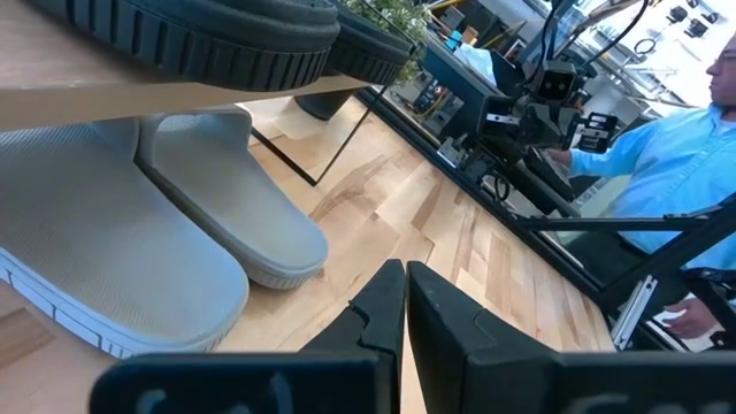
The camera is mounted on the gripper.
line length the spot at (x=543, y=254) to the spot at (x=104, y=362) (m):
0.609
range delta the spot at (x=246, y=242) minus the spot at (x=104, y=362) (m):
0.079
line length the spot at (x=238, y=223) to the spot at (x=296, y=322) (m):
0.075
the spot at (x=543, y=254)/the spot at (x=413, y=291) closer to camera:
spot at (x=413, y=291)
